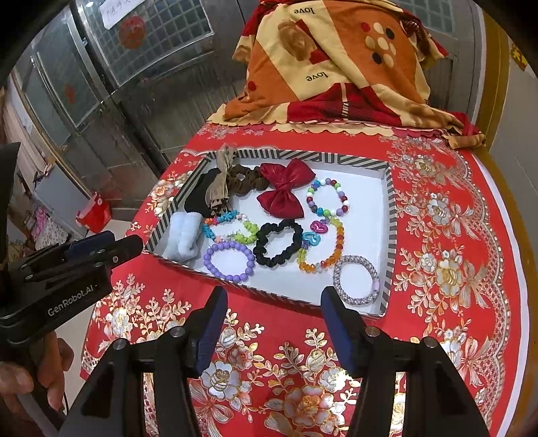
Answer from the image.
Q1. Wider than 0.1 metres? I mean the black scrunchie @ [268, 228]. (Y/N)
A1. N.

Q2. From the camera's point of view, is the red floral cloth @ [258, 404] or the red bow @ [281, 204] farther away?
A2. My answer is the red bow.

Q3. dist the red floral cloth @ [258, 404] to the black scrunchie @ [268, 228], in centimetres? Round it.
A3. approx 22 centimetres

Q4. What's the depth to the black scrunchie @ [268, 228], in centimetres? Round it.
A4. It's roughly 27 centimetres from the lens.

